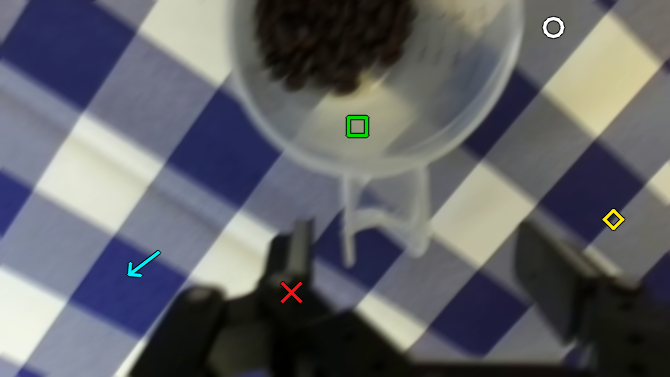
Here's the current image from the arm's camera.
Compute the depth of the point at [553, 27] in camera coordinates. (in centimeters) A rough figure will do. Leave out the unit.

23

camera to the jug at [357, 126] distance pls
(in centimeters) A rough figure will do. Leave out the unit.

22

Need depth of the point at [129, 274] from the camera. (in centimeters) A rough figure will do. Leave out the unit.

24

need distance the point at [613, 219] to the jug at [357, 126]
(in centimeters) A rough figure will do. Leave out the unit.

16

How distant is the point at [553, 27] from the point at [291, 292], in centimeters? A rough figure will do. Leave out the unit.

19

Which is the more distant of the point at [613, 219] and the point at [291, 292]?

point at [613, 219]

